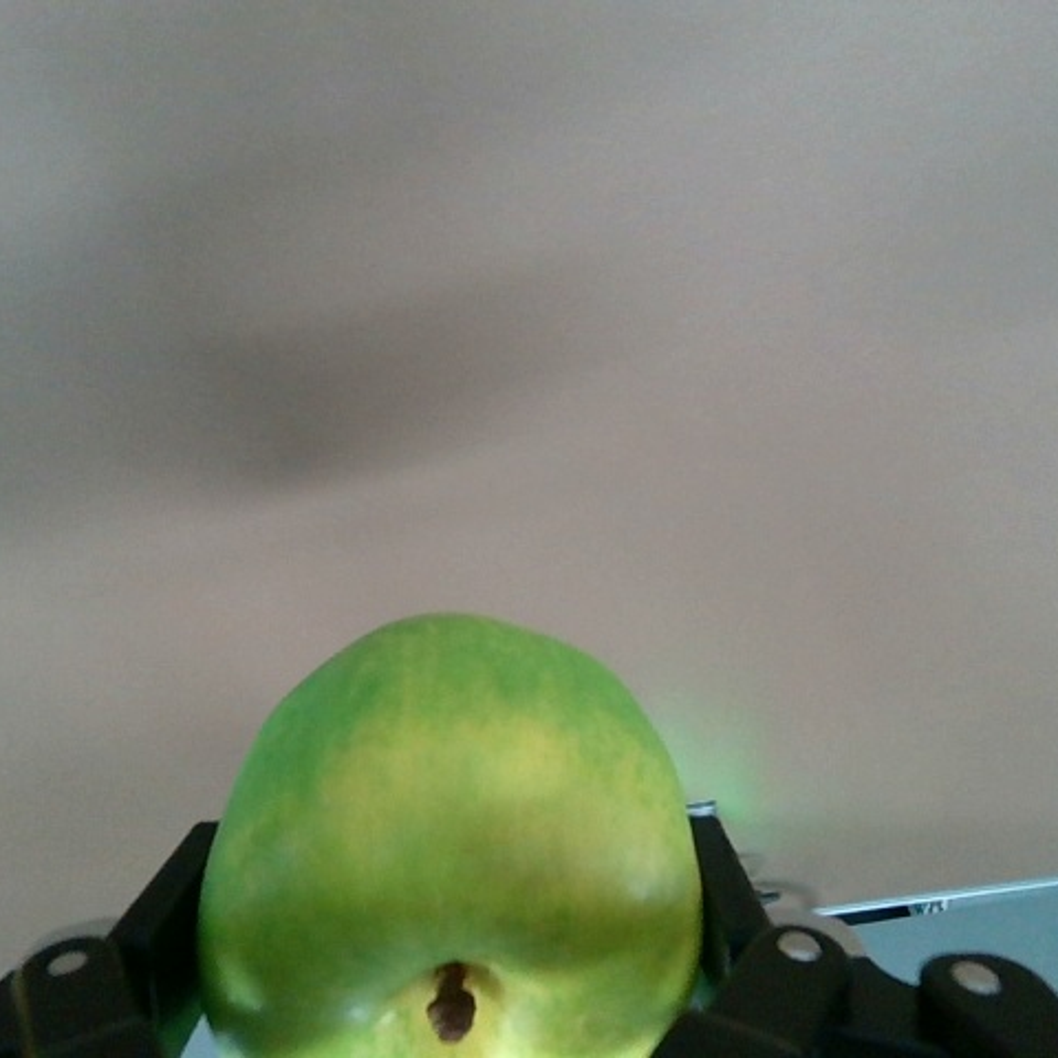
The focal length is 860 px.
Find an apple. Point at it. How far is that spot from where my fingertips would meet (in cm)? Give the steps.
Where the fingertips would meet: pixel (457, 843), depth ~ 16.4 cm
Apple: pixel (452, 871), depth ~ 10.6 cm
Forward = object depth - fingertip depth = 10.6 - 16.4 = -5.8 cm
Right of the fingertips ~ 0.3 cm
Down from the fingertips ~ -1.7 cm
Straight-line distance = sqrt(forward**2 + right**2 + down**2) = sqrt((-5.8)**2 + 0.3**2 + (-1.7)**2) = 6.1 cm
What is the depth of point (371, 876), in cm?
10.5
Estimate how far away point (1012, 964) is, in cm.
10.0
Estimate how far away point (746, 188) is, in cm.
31.6
